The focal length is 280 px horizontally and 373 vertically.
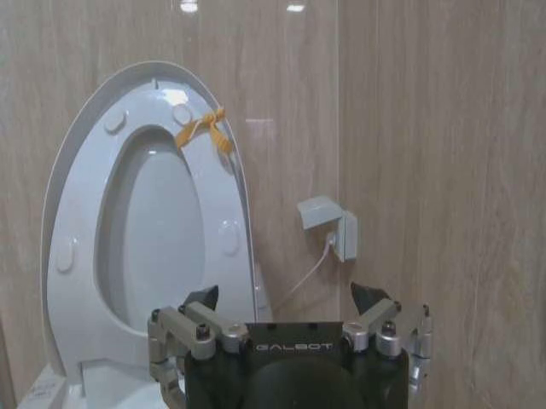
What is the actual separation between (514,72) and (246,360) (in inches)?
15.70

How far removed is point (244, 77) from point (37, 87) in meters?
0.58

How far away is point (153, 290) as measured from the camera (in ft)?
1.87

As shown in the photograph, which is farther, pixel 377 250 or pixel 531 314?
pixel 377 250

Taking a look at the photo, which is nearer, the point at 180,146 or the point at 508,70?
the point at 508,70

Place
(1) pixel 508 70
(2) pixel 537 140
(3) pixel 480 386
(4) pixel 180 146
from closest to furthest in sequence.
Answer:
(2) pixel 537 140 → (1) pixel 508 70 → (3) pixel 480 386 → (4) pixel 180 146

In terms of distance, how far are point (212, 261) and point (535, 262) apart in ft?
1.50

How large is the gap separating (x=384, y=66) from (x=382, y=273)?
0.35 m

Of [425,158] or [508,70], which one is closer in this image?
[508,70]

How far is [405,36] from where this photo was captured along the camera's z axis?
1.737ft

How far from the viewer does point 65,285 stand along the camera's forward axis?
491mm

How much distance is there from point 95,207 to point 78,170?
2.48 inches

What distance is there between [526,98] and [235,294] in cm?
46.6

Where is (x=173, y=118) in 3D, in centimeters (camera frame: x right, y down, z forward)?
(-19.7, -13.1, 53.6)

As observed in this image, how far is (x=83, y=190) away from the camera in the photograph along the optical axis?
0.51 m

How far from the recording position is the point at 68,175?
0.51 meters

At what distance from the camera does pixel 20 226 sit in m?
0.80

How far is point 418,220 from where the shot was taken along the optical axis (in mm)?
506

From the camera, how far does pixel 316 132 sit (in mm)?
860

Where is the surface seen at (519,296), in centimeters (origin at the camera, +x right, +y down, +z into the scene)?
(29.4, 8.0, 32.5)

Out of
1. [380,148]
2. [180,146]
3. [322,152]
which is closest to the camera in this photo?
[180,146]

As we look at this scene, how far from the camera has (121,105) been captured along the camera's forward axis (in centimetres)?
53.7

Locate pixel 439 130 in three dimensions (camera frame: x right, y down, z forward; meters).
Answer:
(0.271, -0.095, 0.447)
